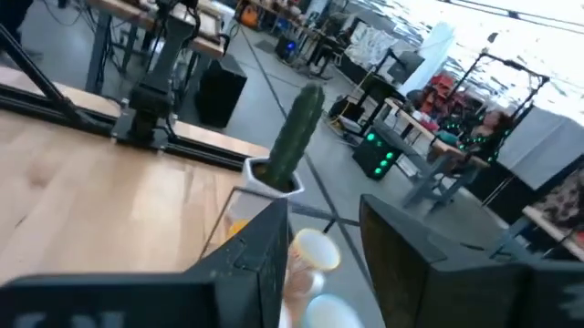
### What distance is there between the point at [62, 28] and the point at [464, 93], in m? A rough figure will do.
4.74

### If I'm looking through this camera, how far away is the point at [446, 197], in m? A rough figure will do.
3.75

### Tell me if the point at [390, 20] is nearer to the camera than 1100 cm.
yep

